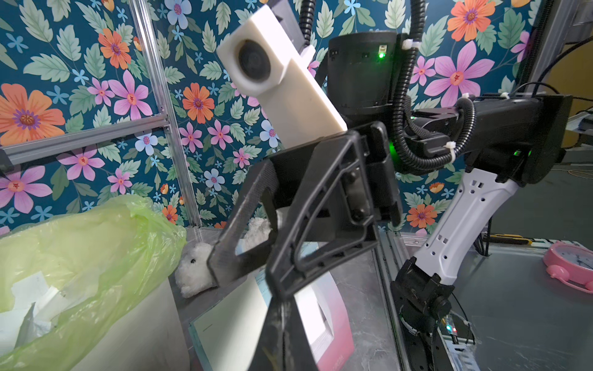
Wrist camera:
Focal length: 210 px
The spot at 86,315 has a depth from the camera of 20 cm.
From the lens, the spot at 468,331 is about 44 cm away.
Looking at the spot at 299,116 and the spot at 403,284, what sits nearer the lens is the spot at 299,116.
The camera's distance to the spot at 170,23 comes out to 62 cm.
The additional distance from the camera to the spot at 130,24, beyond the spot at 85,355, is 40 cm.
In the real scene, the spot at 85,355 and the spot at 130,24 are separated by 76 cm, point to point.
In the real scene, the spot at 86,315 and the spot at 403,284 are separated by 49 cm, point to point.
